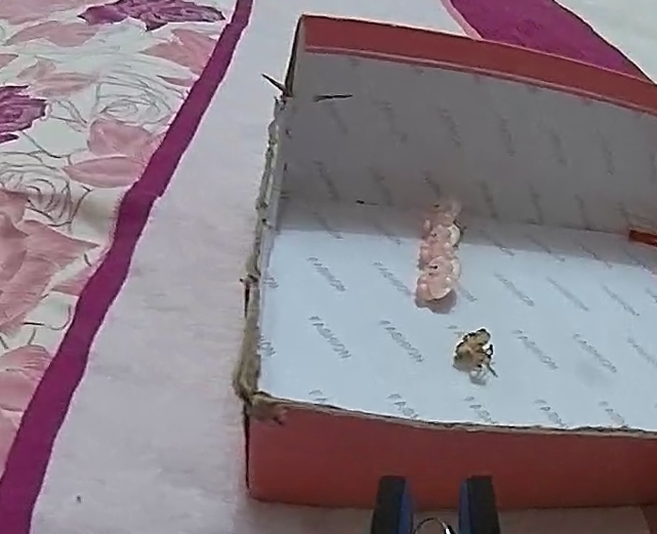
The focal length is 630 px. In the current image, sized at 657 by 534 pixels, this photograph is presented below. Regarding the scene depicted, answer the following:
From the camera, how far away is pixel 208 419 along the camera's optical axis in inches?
7.59

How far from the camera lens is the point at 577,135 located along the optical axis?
10.63 inches

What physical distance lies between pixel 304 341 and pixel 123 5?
411mm

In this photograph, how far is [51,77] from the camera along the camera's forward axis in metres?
0.360

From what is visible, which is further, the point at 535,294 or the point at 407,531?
the point at 535,294

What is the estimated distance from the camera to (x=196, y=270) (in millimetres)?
246

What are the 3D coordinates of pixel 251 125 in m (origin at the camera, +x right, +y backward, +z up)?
(-0.043, -0.337, 0.077)

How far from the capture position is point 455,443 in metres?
0.147

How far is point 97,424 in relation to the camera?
18.7 cm

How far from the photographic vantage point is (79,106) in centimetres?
32.7

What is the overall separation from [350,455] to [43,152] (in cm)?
23.0

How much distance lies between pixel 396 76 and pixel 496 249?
90 millimetres

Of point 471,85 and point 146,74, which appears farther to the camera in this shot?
point 146,74

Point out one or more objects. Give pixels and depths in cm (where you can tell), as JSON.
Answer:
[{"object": "pink box", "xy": [491, 468]}, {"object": "gold earring", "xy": [476, 353], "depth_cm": 21.5}, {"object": "pink hair clip", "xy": [438, 256], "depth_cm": 25.1}]

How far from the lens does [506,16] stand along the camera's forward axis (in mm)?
615

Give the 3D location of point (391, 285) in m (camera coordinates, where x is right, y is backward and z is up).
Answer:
(0.025, -0.249, -0.007)

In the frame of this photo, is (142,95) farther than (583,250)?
Yes
